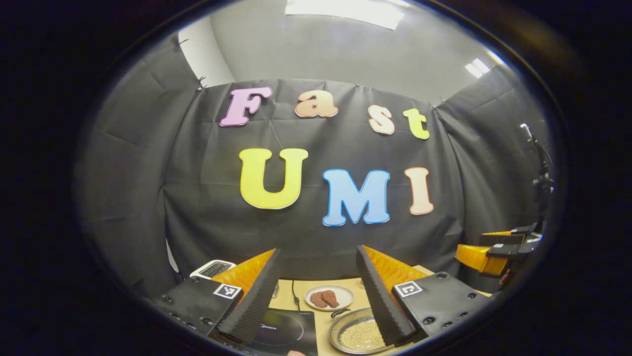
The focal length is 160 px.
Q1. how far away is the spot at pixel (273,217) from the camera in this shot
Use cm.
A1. About 71.5 cm.

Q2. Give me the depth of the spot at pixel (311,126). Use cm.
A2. The depth is 84.1 cm.

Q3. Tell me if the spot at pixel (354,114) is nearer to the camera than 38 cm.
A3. No

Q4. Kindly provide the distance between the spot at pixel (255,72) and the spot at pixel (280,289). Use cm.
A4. Roughly 263.3 cm in a straight line.

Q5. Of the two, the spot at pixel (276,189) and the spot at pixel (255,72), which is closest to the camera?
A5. The nearer one is the spot at pixel (276,189).

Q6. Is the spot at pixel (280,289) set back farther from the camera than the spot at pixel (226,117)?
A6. No

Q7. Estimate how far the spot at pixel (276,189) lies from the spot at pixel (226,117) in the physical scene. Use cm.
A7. About 63.9 cm apart.

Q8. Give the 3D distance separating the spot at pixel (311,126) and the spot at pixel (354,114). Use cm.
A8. It comes to 29.8 cm.

